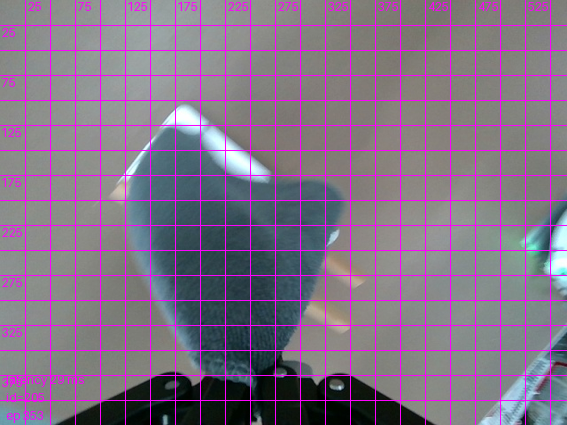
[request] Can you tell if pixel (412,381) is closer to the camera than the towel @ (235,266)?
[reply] no
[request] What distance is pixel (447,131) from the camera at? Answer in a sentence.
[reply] The camera is 44.7 cm from pixel (447,131).
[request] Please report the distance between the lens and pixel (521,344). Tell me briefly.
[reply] Estimated at 64.2 cm.
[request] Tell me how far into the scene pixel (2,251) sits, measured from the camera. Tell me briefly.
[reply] Roughly 33.5 cm from the viewpoint.
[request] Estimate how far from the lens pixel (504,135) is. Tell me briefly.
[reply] 47.7 cm from the camera.
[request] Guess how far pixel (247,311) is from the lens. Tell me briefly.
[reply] 12.6 cm from the camera.
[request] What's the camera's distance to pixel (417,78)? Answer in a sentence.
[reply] The depth is 41.2 cm.
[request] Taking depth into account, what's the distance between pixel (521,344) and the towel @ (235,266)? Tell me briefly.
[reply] Straight line: 71.8 cm.
